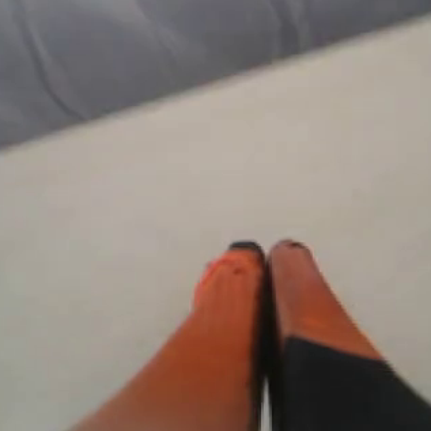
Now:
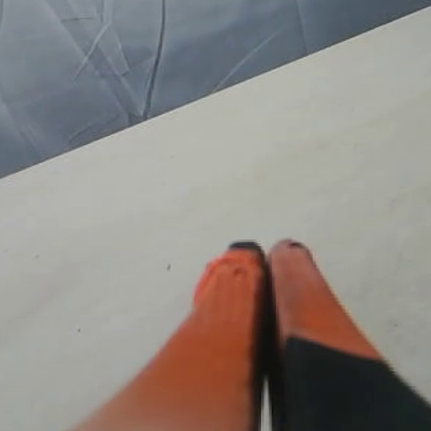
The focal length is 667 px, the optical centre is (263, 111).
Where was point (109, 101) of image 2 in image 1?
[261, 7]
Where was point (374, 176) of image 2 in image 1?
out of view
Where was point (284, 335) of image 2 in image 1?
on the gripper
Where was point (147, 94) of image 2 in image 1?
out of view
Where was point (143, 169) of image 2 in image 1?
[312, 138]
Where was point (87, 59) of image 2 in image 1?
out of view
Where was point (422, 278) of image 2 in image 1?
out of view
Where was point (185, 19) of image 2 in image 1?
out of view
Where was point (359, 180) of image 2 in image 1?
out of view
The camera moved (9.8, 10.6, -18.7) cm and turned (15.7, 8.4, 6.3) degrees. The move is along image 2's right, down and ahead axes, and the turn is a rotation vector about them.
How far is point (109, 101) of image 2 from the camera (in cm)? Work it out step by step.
Match in image 1: (261, 7)
Lens distortion: small
With the camera's turn undone = (261, 7) rotated by (-15.7, -8.4, -6.3) degrees = (161, 197)
Parallax in y = 197 - 101 = 96 px
Pixels from centre = 197 - 111 = 86 px
Depth = (focal length × move down - pixels from centre × move ahead) / parallax = (667 × 10.6 - 86 × (-18.7)) / 96 = (7070.2 - (-1608.2)) / 96 = 8678.4 / 96 = 90.4 cm
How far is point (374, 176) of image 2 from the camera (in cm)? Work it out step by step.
Match in image 1: out of view, so can't triangulate
Estimated depth ≈ 61.9 cm
